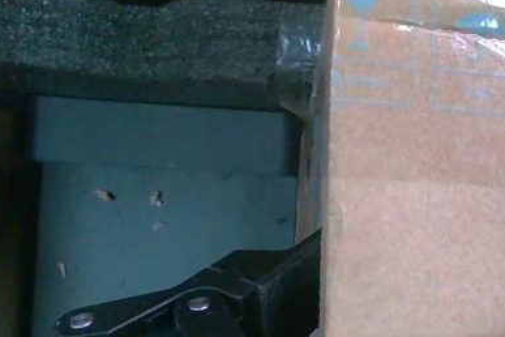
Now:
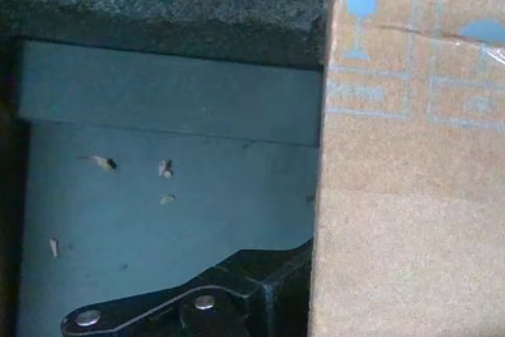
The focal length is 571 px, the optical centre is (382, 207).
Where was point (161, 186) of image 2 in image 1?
[153, 214]
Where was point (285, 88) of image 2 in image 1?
[254, 127]
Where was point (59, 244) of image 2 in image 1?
[67, 267]
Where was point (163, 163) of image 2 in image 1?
[155, 194]
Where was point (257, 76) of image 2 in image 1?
[232, 118]
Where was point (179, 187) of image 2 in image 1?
[168, 214]
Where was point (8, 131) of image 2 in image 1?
[23, 170]
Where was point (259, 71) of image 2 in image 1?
[233, 114]
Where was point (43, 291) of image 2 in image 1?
[53, 308]
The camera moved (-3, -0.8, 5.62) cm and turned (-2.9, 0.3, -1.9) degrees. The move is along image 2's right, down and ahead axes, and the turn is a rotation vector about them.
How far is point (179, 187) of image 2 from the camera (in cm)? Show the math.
Match in image 1: (168, 214)
Lens distortion: small
Without the rotation = (168, 214) rotated by (2.9, -0.3, 1.9) degrees = (165, 178)
Disparity in x = 165 - 179 = -14 px
Pixels from centre = 165 - 382 = -217 px
Depth = (focal length * move right - pixels from centre * move ahead) / disparity = (571 * (-3) - (-217) * 5.62) / (-14) = (-1713 - (-1219.54)) / (-14) = -493.46 / (-14) = 35.2 cm
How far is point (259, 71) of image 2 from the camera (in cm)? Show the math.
Match in image 1: (233, 114)
Lens distortion: small
Without the rotation = (233, 114) rotated by (2.9, -0.3, 1.9) degrees = (232, 79)
Disparity in x = 232 - 259 = -27 px
Pixels from centre = 232 - 382 = -150 px
Depth = (focal length * move right - pixels from centre * move ahead) / disparity = (571 * (-3) - (-150) * 5.62) / (-27) = (-1713 - (-843)) / (-27) = -870 / (-27) = 32.2 cm
